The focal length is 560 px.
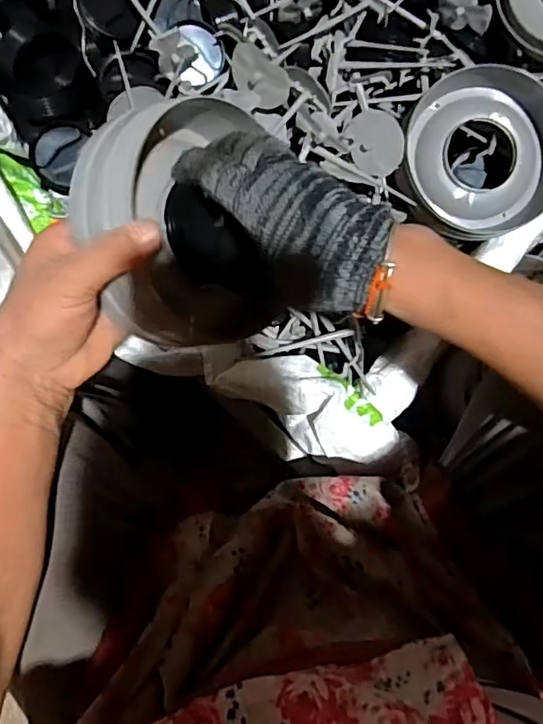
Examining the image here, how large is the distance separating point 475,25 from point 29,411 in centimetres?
55.6

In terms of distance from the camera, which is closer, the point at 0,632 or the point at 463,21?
the point at 0,632

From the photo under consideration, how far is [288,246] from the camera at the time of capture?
1.008 feet

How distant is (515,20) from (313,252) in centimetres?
42.3

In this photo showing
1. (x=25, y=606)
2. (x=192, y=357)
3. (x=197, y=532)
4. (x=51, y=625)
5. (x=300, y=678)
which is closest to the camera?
(x=300, y=678)

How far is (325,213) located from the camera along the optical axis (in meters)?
0.305

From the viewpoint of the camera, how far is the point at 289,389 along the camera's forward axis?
1.708 ft

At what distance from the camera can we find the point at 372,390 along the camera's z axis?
1.819 ft

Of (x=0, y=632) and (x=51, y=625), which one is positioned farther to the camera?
(x=51, y=625)

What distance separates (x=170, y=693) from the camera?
380mm

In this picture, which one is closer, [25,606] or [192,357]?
[25,606]

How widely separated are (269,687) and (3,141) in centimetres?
51.0

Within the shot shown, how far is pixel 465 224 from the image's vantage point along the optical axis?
571 mm

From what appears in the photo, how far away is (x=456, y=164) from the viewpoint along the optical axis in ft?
1.921

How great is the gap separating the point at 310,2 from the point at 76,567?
0.578 m

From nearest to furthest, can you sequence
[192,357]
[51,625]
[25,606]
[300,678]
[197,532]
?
[300,678]
[25,606]
[51,625]
[197,532]
[192,357]

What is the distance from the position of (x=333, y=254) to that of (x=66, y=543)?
9.67 inches

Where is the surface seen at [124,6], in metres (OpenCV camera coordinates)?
(-0.150, -0.366, 0.556)

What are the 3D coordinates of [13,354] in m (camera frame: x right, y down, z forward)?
(-0.132, -0.006, 0.303)

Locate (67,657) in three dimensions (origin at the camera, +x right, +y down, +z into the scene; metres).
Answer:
(-0.126, 0.182, 0.382)

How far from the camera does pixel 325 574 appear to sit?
0.416 meters

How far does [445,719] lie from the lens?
260mm

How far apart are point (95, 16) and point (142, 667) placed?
0.576m
